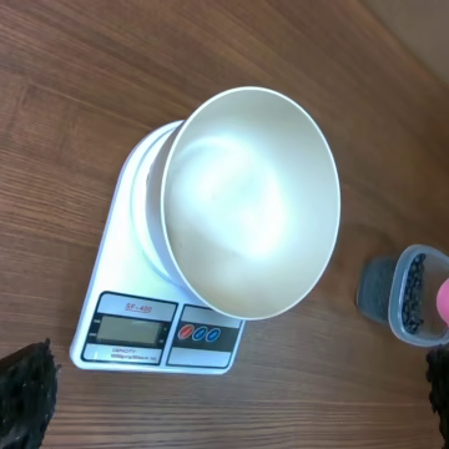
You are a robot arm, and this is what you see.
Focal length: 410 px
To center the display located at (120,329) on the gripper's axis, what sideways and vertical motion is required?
Left 10.3 cm, down 14.0 cm.
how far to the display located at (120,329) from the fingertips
24.8 cm.
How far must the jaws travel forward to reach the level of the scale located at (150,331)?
18.9 cm.
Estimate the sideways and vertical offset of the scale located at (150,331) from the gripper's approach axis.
Left 8.3 cm, down 15.1 cm.
